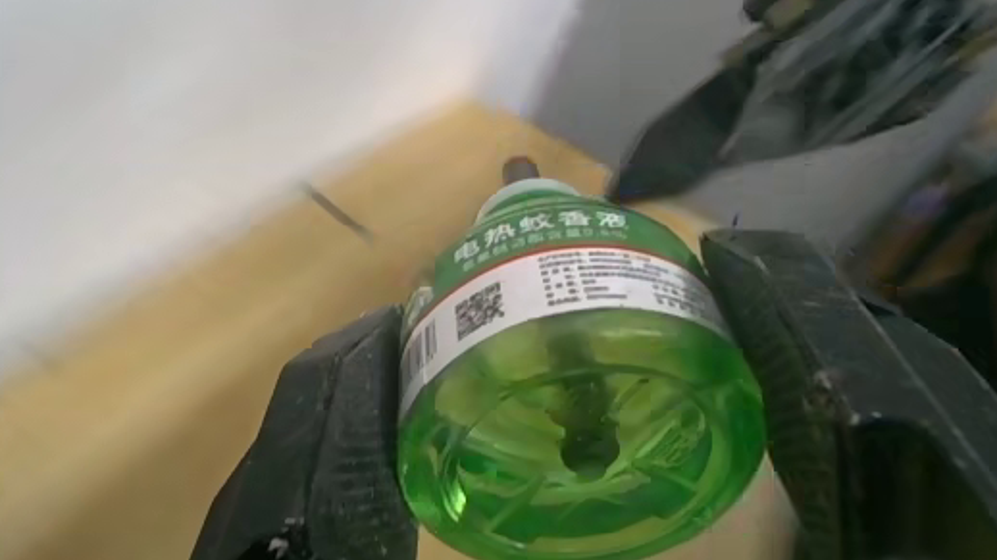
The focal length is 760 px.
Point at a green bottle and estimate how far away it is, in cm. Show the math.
Position in the image: (580, 424)
Edges: (465, 554), (682, 243)
Size in pixels = sqrt((682 - 465)^2 + (554 - 243)^2) = 379 px
Physical size ≈ 4.7 cm
Distance = focal length * physical size / size in pixels = 760 * 4.7 / 379 = 9.4 cm
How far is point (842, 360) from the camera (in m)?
0.066
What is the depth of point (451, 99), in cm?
60.1
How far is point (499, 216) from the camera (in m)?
0.096
